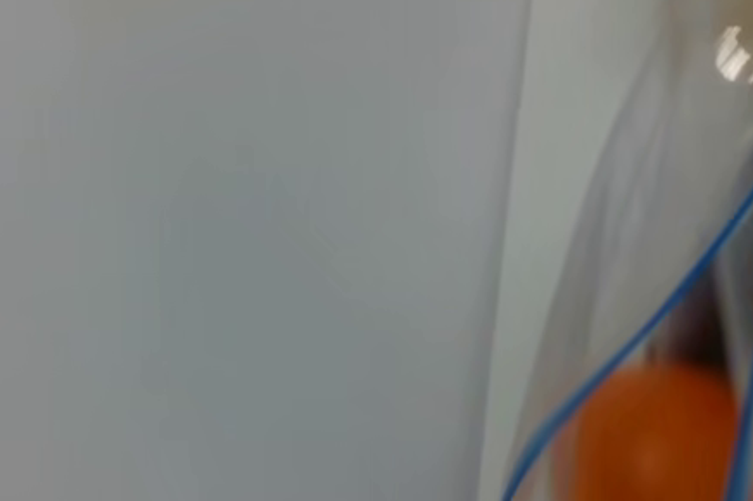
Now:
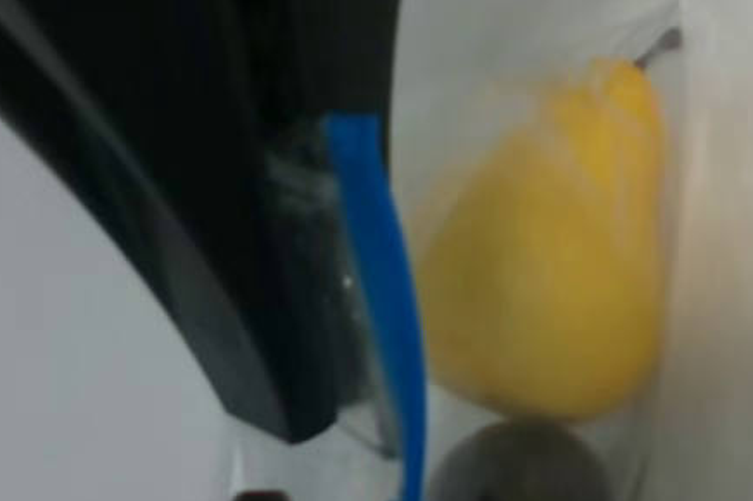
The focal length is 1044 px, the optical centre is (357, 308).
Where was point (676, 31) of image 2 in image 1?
out of view
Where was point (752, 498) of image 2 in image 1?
out of view
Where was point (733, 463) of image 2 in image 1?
out of view
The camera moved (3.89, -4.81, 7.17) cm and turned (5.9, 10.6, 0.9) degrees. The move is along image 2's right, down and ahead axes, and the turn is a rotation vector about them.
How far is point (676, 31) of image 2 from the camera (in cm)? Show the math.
Same point in image 1: out of view, so can't triangulate
Depth by eye ≈ 26.2 cm
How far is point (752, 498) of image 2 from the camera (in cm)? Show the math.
Same point in image 1: out of view, so can't triangulate
Depth by eye ≈ 24.1 cm
